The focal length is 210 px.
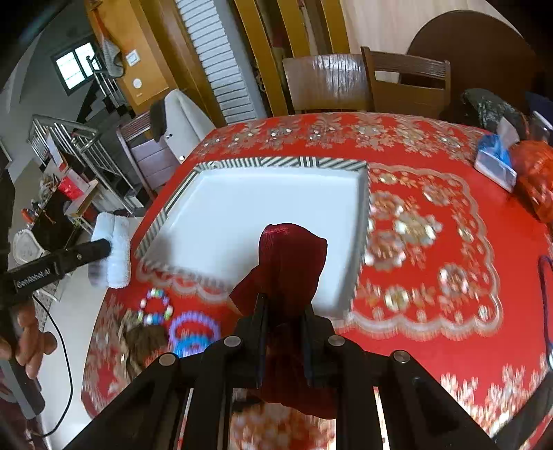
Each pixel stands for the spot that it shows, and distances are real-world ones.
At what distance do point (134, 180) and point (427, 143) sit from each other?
247.8 cm

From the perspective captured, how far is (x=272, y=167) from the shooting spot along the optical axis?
0.347 metres

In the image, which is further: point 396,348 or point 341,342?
point 396,348

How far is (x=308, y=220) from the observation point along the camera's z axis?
0.287 meters

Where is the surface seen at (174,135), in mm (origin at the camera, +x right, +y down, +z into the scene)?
(-446, -472, 749)

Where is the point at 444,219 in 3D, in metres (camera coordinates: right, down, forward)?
(0.240, -0.038, 0.237)

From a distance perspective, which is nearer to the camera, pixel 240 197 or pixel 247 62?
pixel 240 197

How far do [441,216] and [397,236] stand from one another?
0.291 feet

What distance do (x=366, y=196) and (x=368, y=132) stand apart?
23.6 cm

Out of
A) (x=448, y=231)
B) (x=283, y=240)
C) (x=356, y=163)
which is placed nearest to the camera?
(x=283, y=240)

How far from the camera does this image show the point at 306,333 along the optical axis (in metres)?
0.084

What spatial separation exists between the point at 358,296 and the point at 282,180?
0.724 ft

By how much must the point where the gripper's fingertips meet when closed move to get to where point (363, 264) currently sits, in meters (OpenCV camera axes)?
(0.098, -0.014, 0.106)

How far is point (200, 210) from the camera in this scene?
35.6 centimetres

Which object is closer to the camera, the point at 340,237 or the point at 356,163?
the point at 340,237

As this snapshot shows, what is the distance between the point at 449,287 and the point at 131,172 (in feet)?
8.375

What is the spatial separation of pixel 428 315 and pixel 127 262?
32.5cm

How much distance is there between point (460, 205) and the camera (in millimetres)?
241

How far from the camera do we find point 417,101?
579 mm

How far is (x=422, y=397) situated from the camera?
0.148 feet

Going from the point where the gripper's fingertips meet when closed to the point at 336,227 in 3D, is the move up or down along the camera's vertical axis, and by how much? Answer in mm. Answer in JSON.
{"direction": "up", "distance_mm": 60}

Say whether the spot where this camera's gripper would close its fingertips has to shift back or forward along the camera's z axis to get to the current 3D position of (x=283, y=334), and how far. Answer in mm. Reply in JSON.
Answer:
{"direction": "back", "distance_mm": 24}

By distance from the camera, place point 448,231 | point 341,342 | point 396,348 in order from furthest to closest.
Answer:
1. point 448,231
2. point 396,348
3. point 341,342

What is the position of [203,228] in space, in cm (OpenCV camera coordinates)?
(-12.2, -2.7, 32.9)

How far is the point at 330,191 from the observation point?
1.005 ft

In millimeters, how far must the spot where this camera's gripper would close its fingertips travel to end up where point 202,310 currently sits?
161

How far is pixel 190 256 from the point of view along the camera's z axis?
0.995 feet
